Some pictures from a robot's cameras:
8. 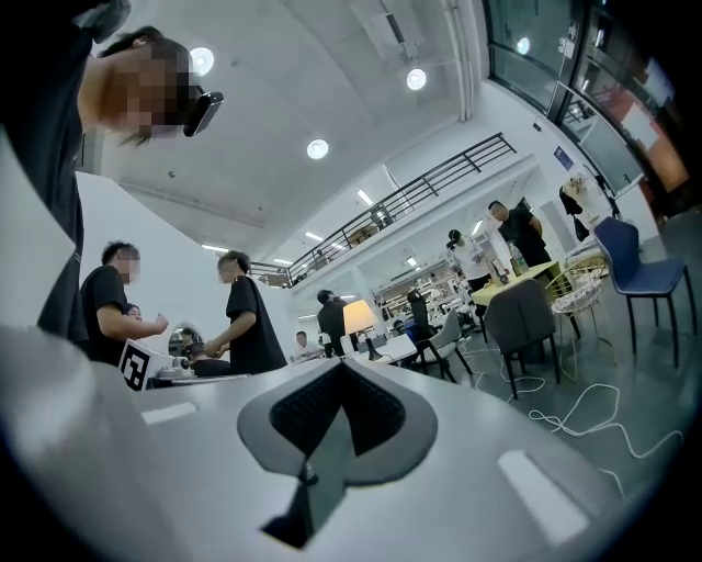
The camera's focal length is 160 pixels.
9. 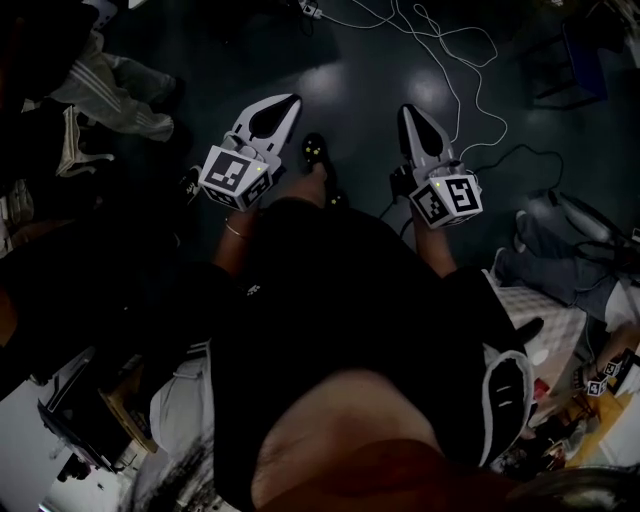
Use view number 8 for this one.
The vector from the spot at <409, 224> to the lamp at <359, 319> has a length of 321 centimetres.
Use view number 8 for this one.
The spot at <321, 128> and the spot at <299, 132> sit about 56 centimetres from each other.
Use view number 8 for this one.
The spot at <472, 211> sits 328 centimetres from the camera.
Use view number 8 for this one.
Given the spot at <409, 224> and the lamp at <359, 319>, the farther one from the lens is the spot at <409, 224>.
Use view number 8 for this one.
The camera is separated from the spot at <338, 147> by 386 centimetres.
